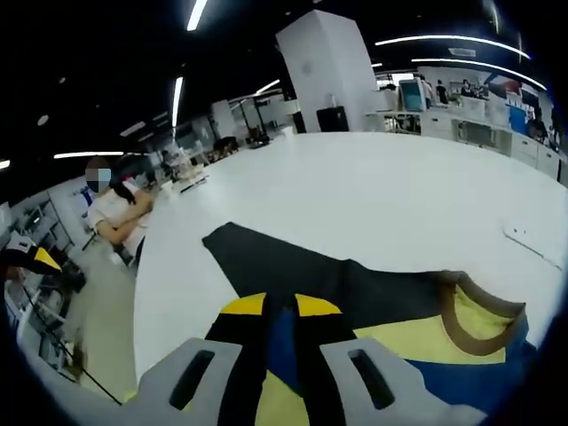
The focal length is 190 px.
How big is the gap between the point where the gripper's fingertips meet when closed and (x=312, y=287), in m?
0.109

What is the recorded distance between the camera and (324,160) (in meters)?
0.649

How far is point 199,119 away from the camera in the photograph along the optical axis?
485.7 centimetres

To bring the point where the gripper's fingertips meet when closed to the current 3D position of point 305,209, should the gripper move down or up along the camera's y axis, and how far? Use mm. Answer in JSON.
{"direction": "up", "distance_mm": 63}

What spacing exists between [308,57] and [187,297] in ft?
10.362

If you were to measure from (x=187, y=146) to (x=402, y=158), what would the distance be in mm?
5866

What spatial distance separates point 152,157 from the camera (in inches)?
184.06

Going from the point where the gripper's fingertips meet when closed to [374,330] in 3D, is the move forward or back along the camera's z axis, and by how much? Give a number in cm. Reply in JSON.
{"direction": "forward", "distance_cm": 2.0}

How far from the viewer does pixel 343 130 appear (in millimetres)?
2293

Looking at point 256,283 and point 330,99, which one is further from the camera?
point 330,99

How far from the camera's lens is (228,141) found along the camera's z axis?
468.8 cm

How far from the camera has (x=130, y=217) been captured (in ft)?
2.772

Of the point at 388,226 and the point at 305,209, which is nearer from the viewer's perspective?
the point at 388,226

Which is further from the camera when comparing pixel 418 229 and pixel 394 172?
pixel 394 172

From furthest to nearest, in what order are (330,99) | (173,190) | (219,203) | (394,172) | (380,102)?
1. (330,99)
2. (380,102)
3. (173,190)
4. (219,203)
5. (394,172)

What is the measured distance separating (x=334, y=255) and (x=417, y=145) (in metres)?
0.635

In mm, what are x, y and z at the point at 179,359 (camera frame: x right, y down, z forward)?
(-37, 53, 45)

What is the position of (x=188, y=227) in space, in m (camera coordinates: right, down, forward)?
(-0.266, 0.041, 0.495)

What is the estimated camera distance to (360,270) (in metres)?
0.214

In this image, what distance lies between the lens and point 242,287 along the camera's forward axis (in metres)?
0.256

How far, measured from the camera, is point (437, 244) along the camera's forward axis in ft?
0.670

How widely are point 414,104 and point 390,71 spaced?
165.03 inches

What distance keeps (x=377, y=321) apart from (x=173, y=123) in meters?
6.240

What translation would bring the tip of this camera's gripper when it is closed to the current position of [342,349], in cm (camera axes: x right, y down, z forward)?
(1.2, -0.5, -7.4)

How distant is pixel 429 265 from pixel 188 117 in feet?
20.255

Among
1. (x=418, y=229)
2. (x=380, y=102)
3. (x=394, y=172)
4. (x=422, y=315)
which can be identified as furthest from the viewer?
(x=380, y=102)

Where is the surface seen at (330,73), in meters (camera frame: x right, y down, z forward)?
(0.700, -1.972, 2.036)
